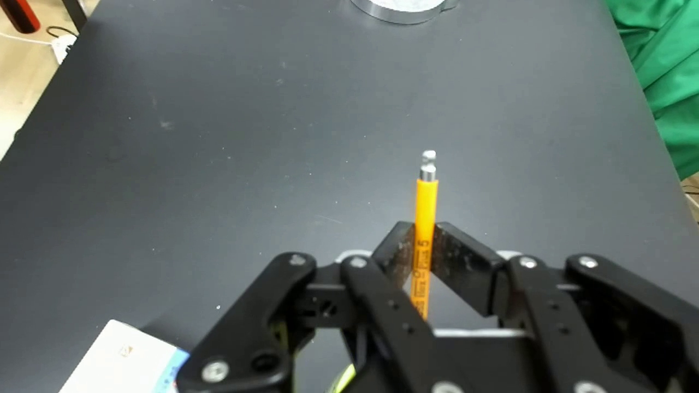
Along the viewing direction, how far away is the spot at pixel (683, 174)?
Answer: I'd estimate 73.2 cm.
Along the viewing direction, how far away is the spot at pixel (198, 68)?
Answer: I'd estimate 44.0 cm.
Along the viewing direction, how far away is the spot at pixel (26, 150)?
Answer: I'd estimate 35.8 cm.
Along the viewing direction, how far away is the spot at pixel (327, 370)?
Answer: I'd estimate 11.2 cm.
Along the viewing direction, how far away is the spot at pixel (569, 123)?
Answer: I'd estimate 49.9 cm.
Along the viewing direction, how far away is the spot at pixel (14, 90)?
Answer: I'd estimate 123.9 cm.
